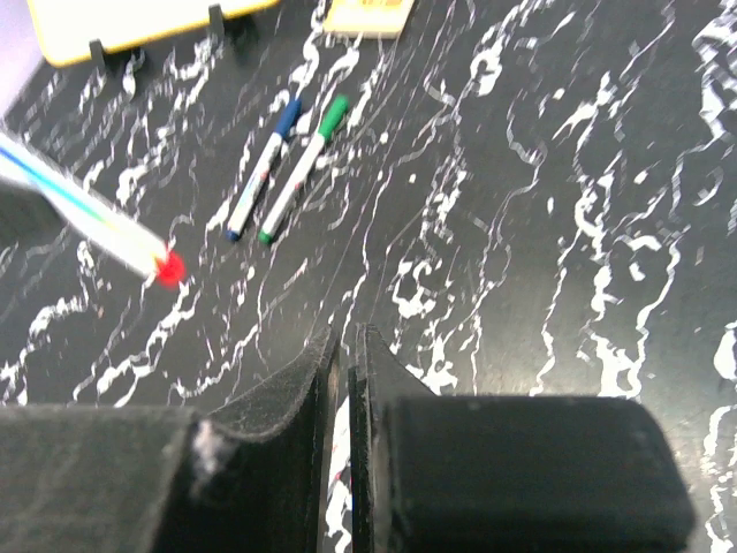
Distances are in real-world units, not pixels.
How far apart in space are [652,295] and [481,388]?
0.380 feet

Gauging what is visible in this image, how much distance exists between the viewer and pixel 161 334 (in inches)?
14.28

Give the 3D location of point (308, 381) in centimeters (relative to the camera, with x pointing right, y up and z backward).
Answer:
(-1.2, -2.1, -9.2)

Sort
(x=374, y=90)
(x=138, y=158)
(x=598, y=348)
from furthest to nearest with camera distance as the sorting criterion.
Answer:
(x=138, y=158)
(x=374, y=90)
(x=598, y=348)

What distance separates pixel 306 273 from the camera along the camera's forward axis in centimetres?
34.4

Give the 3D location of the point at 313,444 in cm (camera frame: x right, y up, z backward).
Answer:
(-1.2, -3.6, -10.1)

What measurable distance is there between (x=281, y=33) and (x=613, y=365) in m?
0.42

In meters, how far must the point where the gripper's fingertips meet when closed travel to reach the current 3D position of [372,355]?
0.04

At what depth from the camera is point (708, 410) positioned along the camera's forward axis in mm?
240

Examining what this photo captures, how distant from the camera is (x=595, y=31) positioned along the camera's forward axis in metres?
0.35

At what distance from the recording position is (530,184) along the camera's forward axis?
318 mm

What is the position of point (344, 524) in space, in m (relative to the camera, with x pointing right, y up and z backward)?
(-0.015, -0.147, -0.272)

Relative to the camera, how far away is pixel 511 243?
1.003 feet

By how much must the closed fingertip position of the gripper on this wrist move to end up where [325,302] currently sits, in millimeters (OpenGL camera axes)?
(-24, 1, -181)

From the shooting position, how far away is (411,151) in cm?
35.7

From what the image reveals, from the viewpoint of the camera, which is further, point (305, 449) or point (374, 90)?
point (374, 90)

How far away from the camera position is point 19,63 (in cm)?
57.2

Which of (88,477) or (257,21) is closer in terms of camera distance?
(88,477)

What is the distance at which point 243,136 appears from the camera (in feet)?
1.37

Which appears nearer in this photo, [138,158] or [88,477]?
[88,477]

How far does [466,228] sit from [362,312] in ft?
0.31

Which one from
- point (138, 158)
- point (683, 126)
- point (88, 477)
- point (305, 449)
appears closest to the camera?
point (88, 477)

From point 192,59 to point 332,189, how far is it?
10.12 inches

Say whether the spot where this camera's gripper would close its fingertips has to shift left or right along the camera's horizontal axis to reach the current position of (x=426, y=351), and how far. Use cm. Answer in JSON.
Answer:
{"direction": "right", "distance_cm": 4.6}

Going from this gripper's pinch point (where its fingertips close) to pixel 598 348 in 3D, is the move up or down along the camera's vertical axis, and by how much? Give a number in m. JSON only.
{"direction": "down", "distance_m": 0.023}

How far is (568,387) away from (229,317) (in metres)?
0.24

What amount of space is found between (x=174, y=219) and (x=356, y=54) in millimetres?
223
